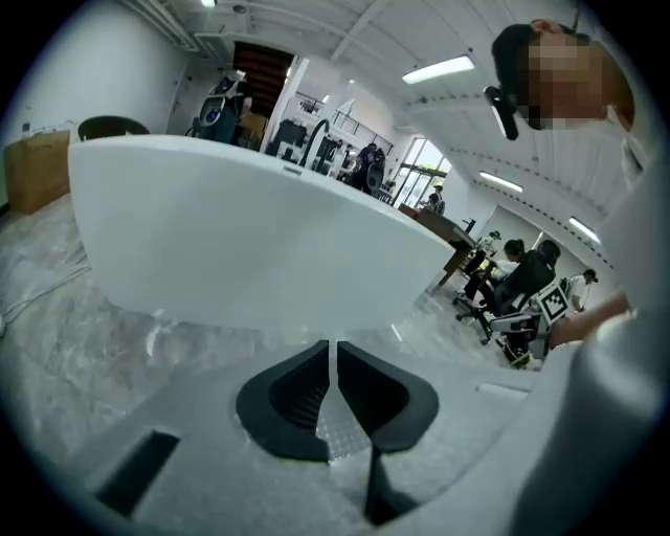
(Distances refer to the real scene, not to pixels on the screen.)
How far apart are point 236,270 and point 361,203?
0.39m

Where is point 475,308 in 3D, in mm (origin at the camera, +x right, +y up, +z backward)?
(1690, -531, -1473)

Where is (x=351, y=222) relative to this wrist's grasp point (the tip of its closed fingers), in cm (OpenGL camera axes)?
(3.8, 16.4, -30.1)

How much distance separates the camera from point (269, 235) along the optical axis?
0.37 metres

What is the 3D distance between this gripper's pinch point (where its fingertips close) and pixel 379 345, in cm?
77.8

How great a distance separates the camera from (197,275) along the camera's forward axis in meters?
0.37

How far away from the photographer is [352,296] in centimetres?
60.5

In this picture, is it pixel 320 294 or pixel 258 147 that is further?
pixel 258 147

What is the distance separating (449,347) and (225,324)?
4.712 ft

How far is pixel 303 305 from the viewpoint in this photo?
558mm

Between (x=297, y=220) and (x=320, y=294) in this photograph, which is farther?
(x=320, y=294)

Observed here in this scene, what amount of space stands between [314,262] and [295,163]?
257.0cm

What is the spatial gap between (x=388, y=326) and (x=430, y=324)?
0.53 meters

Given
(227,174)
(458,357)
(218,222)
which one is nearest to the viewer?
(227,174)

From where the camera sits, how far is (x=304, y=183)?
32.1cm

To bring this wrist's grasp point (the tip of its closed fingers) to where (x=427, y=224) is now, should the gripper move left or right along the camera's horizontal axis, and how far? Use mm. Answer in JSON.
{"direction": "right", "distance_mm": 1008}

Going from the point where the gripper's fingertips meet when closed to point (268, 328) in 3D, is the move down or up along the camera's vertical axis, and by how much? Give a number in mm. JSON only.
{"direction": "down", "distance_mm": 208}

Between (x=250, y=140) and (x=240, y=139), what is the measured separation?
20.3 cm

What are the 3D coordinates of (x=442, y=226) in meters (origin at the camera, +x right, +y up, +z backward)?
(1.096, 0.378, -1.395)

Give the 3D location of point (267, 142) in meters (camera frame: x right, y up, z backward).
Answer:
(-1.332, 2.430, -2.568)

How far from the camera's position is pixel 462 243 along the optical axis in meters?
1.75

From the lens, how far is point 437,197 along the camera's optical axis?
10.179ft

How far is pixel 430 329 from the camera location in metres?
1.06

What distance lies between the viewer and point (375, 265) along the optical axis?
535 millimetres

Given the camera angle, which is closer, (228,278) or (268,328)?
(228,278)

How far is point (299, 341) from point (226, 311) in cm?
31.2

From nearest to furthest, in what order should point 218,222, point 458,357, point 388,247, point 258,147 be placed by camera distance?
point 218,222 < point 388,247 < point 458,357 < point 258,147
